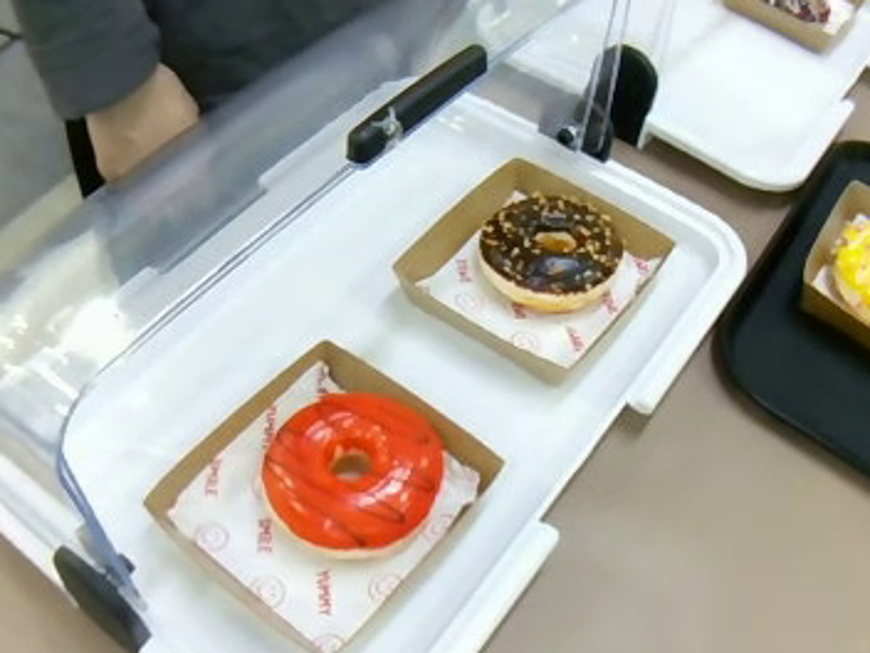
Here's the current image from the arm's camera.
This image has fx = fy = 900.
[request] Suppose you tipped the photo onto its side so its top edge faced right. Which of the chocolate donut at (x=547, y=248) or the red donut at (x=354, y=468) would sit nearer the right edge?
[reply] The chocolate donut
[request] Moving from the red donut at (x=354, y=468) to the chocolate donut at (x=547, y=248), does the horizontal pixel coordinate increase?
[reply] Yes
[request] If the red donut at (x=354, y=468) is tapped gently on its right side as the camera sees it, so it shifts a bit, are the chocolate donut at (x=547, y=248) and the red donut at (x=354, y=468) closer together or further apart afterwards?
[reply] Further apart
